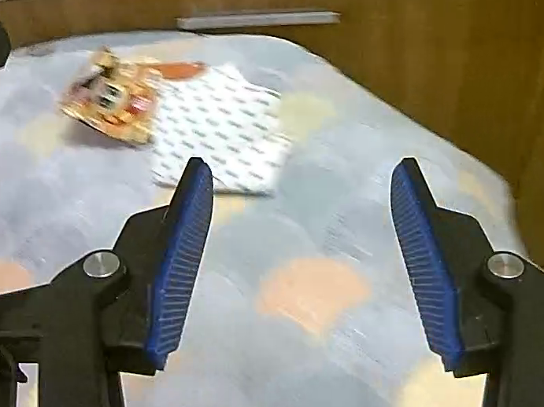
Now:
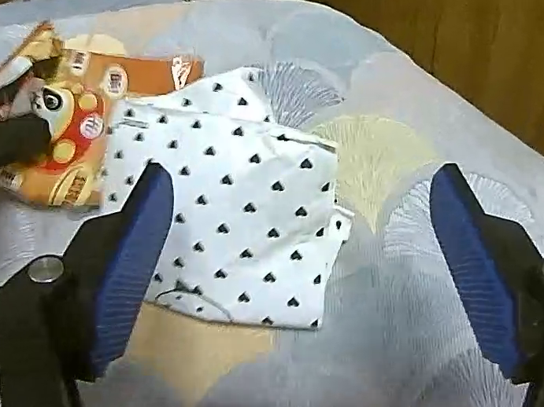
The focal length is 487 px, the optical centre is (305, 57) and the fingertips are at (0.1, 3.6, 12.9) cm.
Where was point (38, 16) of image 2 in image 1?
[97, 45]
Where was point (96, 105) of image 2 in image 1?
[142, 92]
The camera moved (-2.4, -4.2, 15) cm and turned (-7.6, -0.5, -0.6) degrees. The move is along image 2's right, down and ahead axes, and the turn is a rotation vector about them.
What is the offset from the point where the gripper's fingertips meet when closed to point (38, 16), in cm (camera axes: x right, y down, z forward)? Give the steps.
In image 1: (97, 45)
Lens distortion: too large to triangulate
Estimated depth ≈ 26.3 cm
Right of the camera ≈ -16.2 cm
Down from the camera ≈ -2.4 cm
From the fingertips = (right, down, depth) - fingertips = (-16.2, -2.4, 26.3) - (0.1, 3.6, 12.9) = (-16.3, -6.0, 13.4) cm
Between the fingers? no
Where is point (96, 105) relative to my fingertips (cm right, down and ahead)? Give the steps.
In image 1: (142, 92)
Lens distortion: significant, but it mostly cancels in the depth
With the camera's turn undone = (142, 92) rotated by (7.6, 0.5, 0.6) degrees = (147, 26)
Shift in y = 26 - 105 = -79 px
Pixels from centre = 26 - 57 = -31 px
Depth = (focal length · move down - pixels from centre · move ahead) / shift = (487 · (-4.2) - (-31) · 15) / (-79) = (-2045.4 - (-465)) / (-79) = -1580.4 / (-79) = 20.0 cm
Right of the camera ≈ -9.2 cm
Down from the camera ≈ 2.1 cm
From the fingertips = (right, down, depth) - fingertips = (-9.2, 2.1, 20.0) - (0.1, 3.6, 12.9) = (-9.3, -1.5, 7.1) cm
Between the fingers? no
